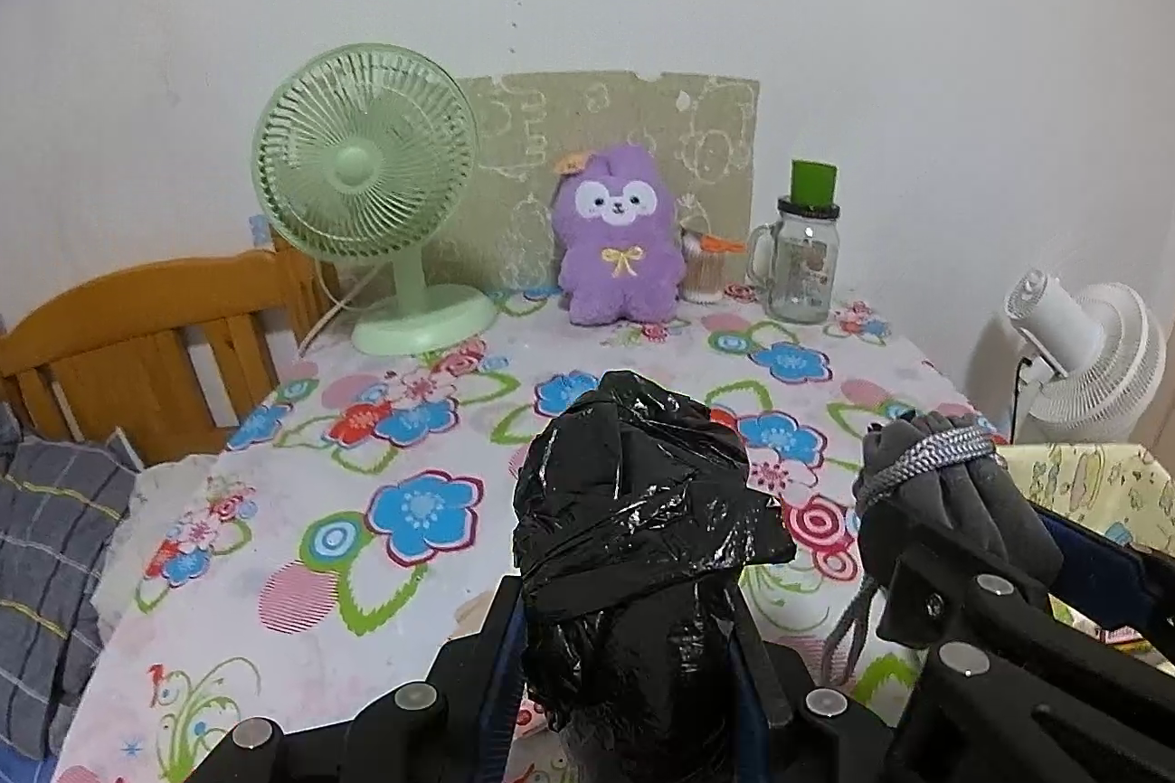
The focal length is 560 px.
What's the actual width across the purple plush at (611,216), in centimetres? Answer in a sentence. The real-world width of the purple plush at (611,216) is close to 12.2 centimetres.
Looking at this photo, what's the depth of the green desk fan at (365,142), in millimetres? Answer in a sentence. The green desk fan at (365,142) has a depth from the camera of 380 millimetres.
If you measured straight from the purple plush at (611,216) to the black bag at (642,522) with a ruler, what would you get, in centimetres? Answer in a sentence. The 3D distance between the purple plush at (611,216) and the black bag at (642,522) comes to 53.0 centimetres.
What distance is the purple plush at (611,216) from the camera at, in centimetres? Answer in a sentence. Seen from the camera, the purple plush at (611,216) lies at a depth of 56.0 centimetres.
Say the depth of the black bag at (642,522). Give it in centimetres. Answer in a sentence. In this image, the depth of the black bag at (642,522) is roughly 9.9 centimetres.
